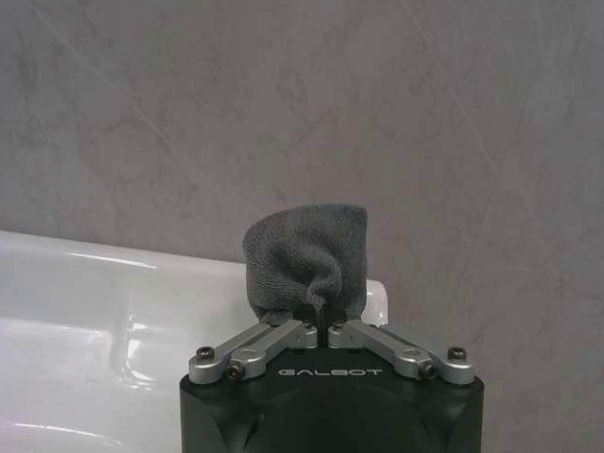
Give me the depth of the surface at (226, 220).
The camera is 31.8 cm from the surface at (226, 220).
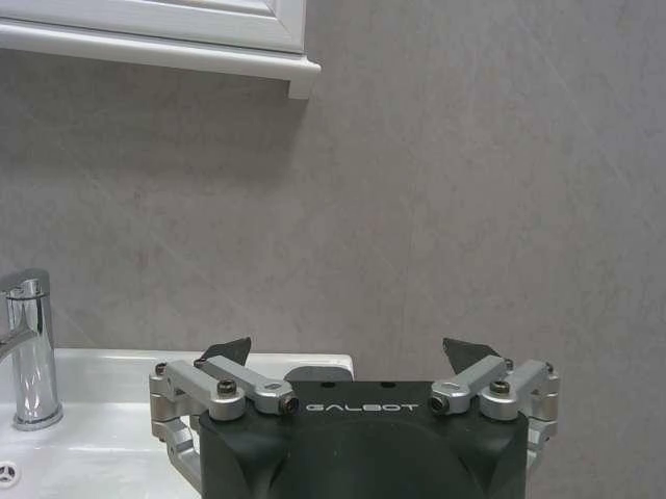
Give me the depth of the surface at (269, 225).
The camera is 56.9 cm from the surface at (269, 225).
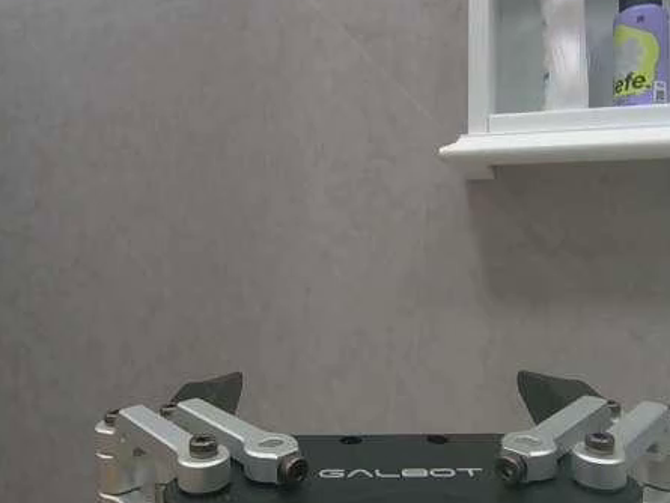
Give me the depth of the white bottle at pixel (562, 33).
The camera is 50.1 cm from the white bottle at pixel (562, 33).
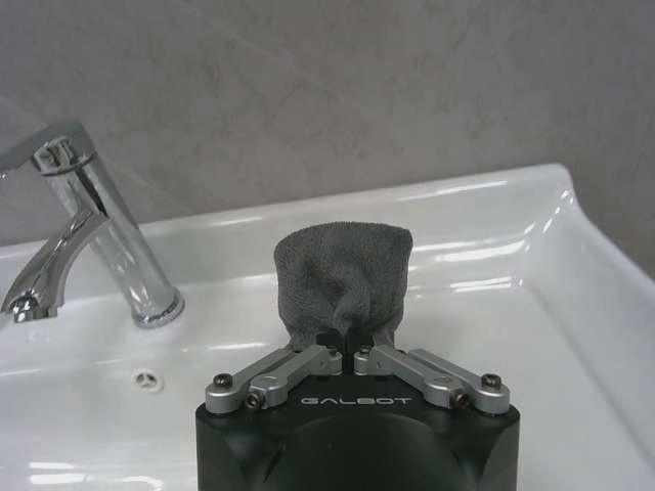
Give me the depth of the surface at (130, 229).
The camera is 33.7 cm from the surface at (130, 229).
